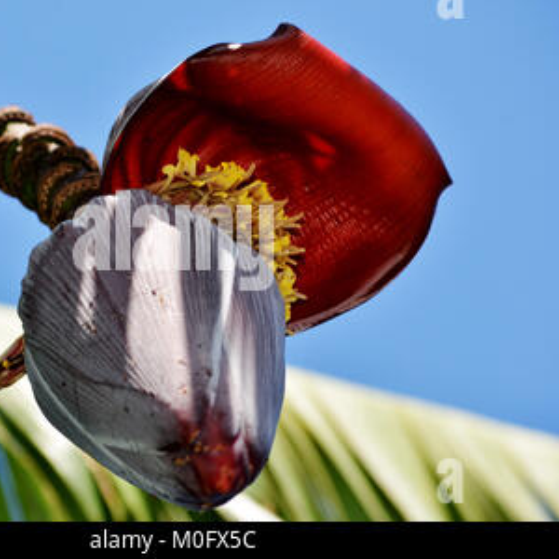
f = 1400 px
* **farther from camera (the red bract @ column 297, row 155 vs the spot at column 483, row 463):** the spot at column 483, row 463
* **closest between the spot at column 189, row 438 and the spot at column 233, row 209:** the spot at column 189, row 438
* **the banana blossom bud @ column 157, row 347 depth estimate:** 58.8 centimeters
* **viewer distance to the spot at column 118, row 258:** 61.4 centimeters
